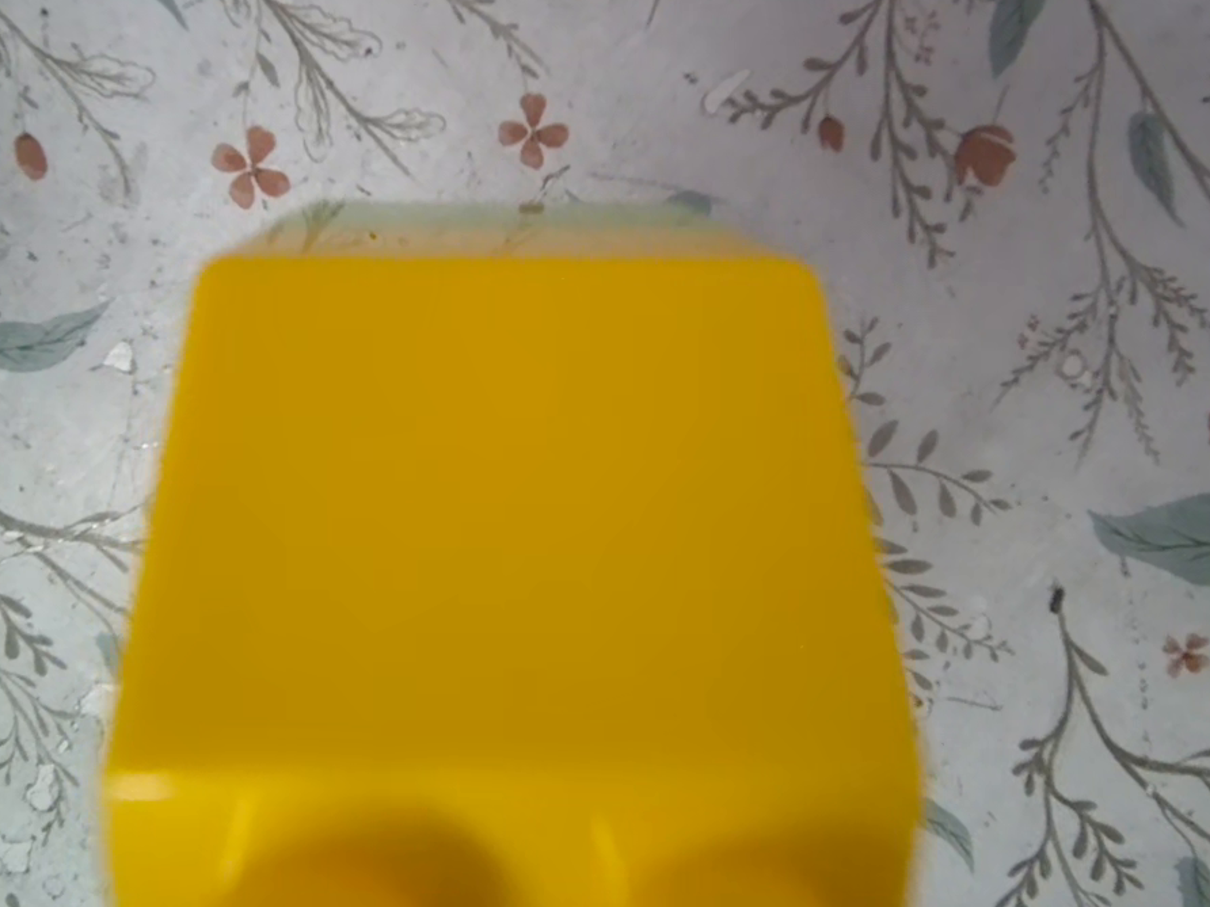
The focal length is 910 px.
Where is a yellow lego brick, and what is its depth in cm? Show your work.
Pixel: (643, 879)
Endpoints: (124, 691), (905, 691)
Apparent size = 905 - 124 = 781 px
Physical size ≈ 5.1 cm
Depth = focal length · physical size / apparent size = 910 · 5.1 / 781 = 5.9 cm
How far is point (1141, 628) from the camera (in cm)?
19.9
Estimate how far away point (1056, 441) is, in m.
0.190
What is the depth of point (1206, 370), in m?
0.188
